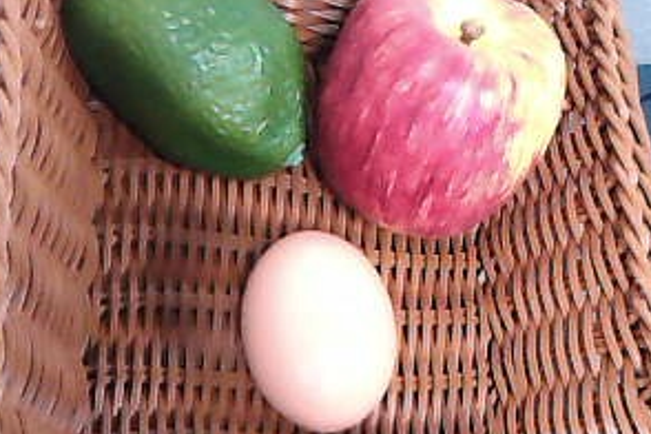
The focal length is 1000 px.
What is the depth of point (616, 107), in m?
0.31
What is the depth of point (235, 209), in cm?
32.4
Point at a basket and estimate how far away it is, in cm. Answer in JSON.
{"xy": [105, 415], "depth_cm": 28.9}
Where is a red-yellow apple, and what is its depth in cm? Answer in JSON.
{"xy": [446, 71], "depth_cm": 27.4}
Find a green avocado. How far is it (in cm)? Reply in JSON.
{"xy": [180, 43], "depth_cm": 28.0}
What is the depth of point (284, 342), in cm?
27.7
